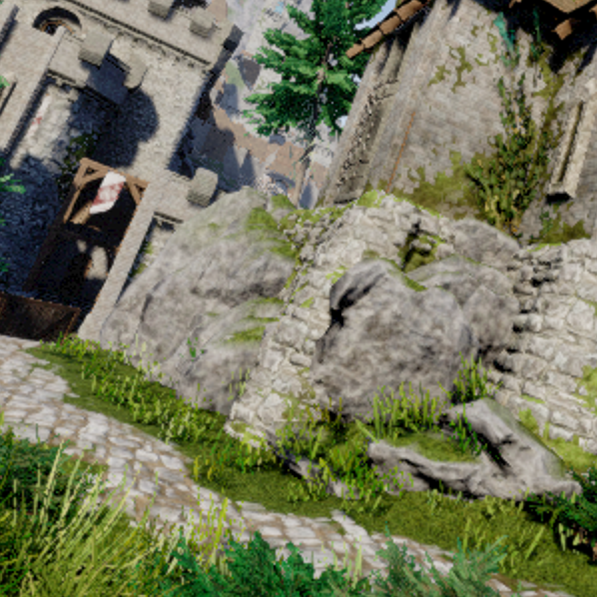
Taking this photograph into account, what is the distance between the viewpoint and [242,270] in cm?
1589

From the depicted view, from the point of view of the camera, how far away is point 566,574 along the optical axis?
756cm

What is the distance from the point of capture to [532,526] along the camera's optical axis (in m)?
7.72

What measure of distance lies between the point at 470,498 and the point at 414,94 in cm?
877

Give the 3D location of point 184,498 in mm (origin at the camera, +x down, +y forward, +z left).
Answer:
(2133, 7953, 1177)

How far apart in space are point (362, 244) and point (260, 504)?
5.34 m

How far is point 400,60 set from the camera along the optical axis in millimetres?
16667

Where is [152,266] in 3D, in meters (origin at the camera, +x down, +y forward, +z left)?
(-1.10, 20.28, 4.21)

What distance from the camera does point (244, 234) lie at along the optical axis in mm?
17344

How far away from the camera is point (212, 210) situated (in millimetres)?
21894

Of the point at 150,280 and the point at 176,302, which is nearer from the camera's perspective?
the point at 176,302

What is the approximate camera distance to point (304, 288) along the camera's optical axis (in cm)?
1239

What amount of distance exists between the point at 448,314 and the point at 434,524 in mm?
3359

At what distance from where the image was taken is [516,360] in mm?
10506

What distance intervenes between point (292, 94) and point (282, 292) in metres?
10.2

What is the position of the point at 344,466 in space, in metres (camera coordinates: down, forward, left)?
(2.27, 9.50, -0.71)

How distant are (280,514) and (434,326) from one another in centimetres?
396

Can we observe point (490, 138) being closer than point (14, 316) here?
Yes

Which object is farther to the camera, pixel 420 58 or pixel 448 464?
pixel 420 58

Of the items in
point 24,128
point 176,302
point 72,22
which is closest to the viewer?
point 176,302

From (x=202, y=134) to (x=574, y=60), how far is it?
71.3 metres

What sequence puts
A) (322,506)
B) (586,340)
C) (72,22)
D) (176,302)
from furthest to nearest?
(72,22) → (176,302) → (586,340) → (322,506)

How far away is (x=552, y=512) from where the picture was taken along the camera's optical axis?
839cm
